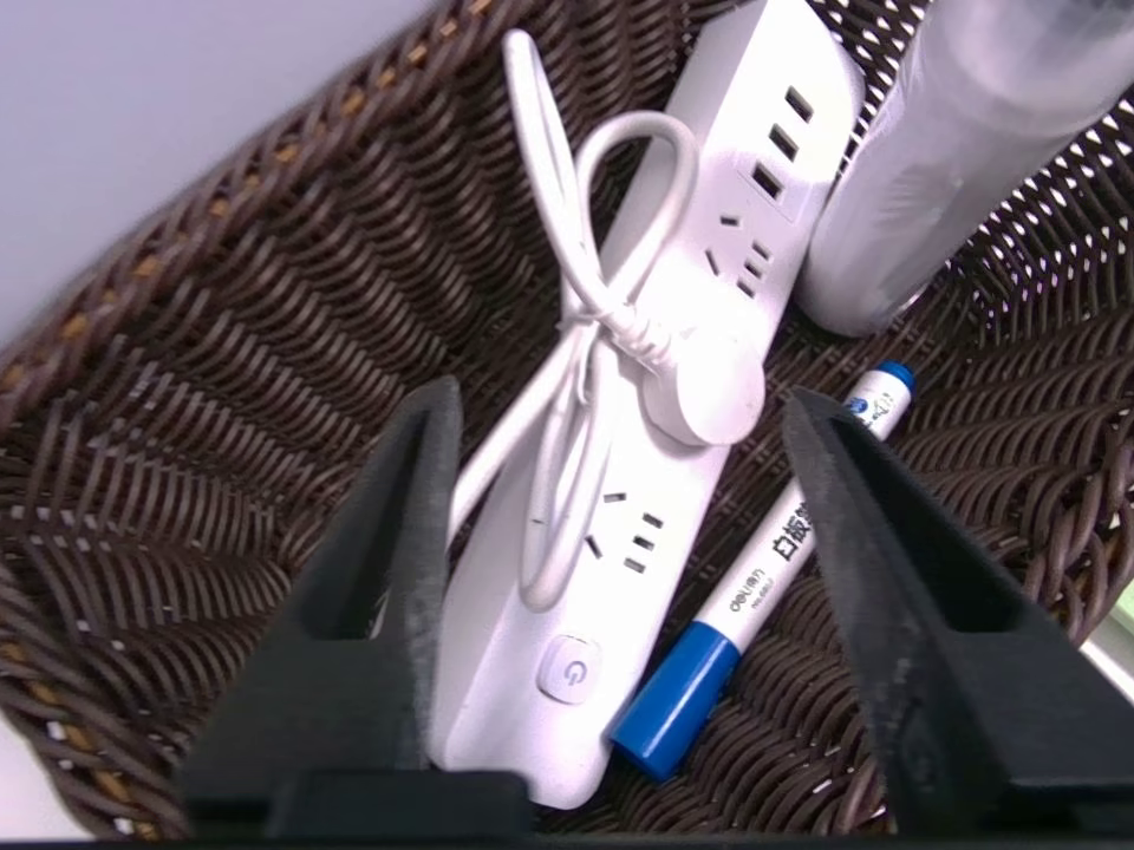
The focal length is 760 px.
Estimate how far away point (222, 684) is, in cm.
17.7
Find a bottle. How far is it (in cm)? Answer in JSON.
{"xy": [1021, 66], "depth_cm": 13.7}
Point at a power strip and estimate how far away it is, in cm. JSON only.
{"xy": [538, 668], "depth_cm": 18.4}
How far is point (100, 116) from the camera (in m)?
0.15
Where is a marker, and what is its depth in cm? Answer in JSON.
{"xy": [658, 727], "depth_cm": 19.5}
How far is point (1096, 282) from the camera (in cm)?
21.4
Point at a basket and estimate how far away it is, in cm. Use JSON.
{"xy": [144, 452], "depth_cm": 19.1}
